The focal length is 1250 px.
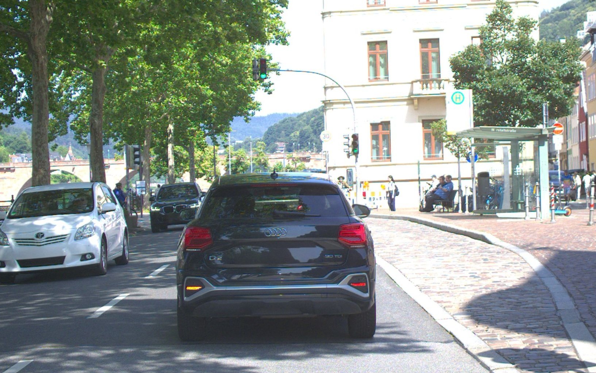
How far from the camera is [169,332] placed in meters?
12.1

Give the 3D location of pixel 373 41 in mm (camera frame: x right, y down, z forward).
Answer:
(3922, -7483, 64889)

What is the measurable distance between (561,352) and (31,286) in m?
11.4

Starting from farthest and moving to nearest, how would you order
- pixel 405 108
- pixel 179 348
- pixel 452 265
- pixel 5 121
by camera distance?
pixel 405 108, pixel 5 121, pixel 452 265, pixel 179 348

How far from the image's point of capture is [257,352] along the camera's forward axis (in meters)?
10.6

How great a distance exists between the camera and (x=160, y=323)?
501 inches

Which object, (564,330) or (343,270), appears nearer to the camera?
(343,270)

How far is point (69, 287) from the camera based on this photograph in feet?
60.4

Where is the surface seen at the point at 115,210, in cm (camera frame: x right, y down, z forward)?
(-318, 42, 2172)

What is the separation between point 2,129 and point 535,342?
1434 inches

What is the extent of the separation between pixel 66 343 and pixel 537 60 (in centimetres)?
2973

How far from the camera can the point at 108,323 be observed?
12.8 metres

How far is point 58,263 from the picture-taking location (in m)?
20.5

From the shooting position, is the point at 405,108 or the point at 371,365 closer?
the point at 371,365

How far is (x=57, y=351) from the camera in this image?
10.8 metres

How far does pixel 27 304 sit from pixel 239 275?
6.47 metres

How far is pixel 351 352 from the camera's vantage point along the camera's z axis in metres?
10.5

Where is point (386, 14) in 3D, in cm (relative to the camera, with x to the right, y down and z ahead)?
(461, -885, 6475)

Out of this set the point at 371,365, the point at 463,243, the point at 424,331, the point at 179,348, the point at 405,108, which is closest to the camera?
the point at 371,365

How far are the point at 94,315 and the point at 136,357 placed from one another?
3322mm

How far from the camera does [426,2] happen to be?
64492 millimetres

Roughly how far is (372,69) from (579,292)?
5113 centimetres

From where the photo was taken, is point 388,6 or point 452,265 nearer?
point 452,265
